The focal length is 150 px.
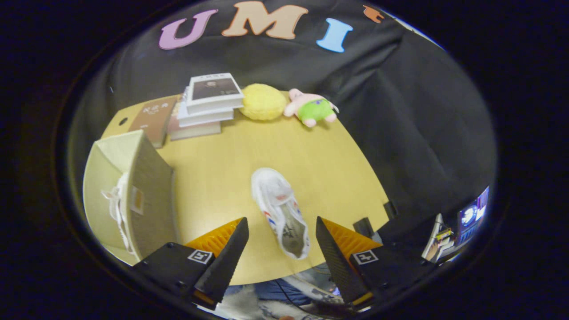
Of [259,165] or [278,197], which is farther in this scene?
[259,165]

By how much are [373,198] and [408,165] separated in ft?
1.776

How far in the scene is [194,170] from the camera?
32.5cm

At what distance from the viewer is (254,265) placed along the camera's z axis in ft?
0.790

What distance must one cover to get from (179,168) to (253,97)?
1.111ft

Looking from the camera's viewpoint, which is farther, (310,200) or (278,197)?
(310,200)

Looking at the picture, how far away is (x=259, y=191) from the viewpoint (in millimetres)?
299

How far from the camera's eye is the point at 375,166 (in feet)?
3.058

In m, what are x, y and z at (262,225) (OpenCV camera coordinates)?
(-0.059, 0.155, 0.301)

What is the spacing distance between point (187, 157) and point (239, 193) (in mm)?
194

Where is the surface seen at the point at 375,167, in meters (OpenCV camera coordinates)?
(0.641, 0.013, 0.933)

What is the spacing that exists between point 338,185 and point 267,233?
261mm

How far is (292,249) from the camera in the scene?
0.227m

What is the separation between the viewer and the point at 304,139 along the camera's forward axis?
49.9cm

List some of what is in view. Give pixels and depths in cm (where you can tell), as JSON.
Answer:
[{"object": "open storage box", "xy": [133, 195]}, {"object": "tabletop", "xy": [320, 151], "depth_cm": 48.6}, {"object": "white shoe", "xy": [281, 209], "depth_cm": 26.3}]

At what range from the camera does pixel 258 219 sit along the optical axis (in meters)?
0.308

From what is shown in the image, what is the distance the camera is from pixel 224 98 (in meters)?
0.354

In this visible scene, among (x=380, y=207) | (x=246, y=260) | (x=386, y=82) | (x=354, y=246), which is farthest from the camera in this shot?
(x=386, y=82)
